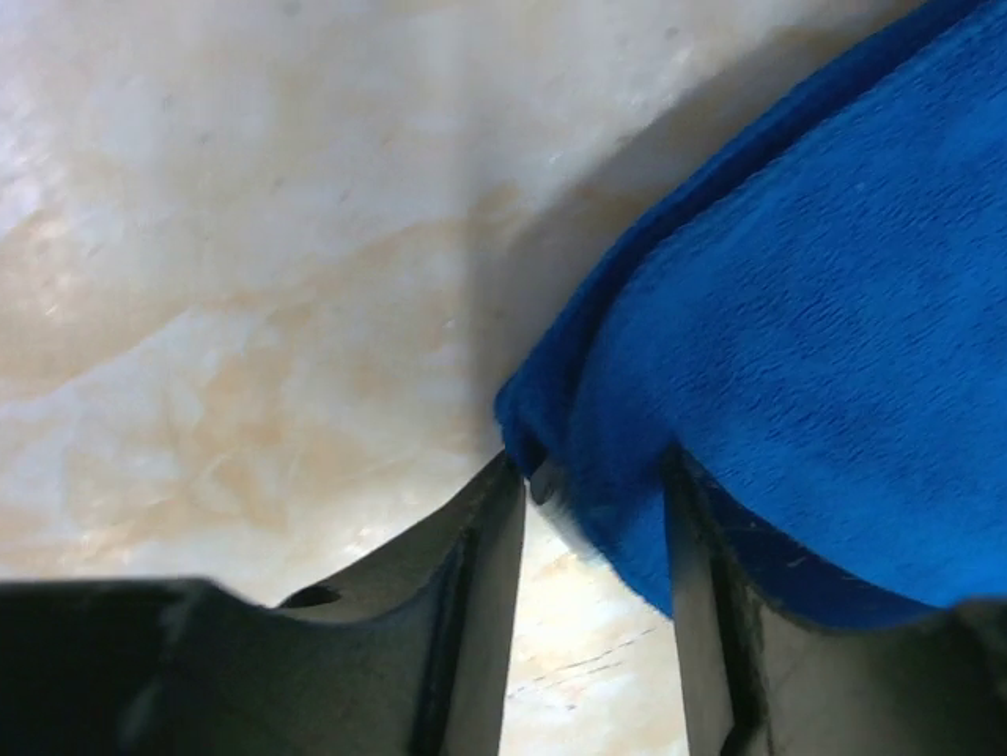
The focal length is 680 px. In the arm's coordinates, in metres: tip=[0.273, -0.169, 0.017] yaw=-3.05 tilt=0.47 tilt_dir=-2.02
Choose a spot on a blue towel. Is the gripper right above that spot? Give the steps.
Blue towel: at (911, 318)
Spot straight below the gripper: (591, 466)
Offset right in the image ≈ 0.072 m
Offset up in the image ≈ 0.030 m
Image right, in the arm's axes = (cos(yaw), sin(yaw)) = (cos(-3.05), sin(-3.05)) = (-0.996, -0.091)
Image up, in the arm's axes = (-sin(yaw), cos(yaw)) = (0.091, -0.996)
Move = offset right * image right + offset up * image up = 0.072 * (-0.996, -0.091) + 0.030 * (0.091, -0.996) = (-0.069, -0.036) m
New position = tip + move = (0.273, -0.169) + (-0.069, -0.036) = (0.204, -0.205) m
Length of the move = sqrt((-0.069)^2 + (-0.036)^2) = 0.078 m
Lined up (within 0.02 m)? 0.078 >= 0.02, so no
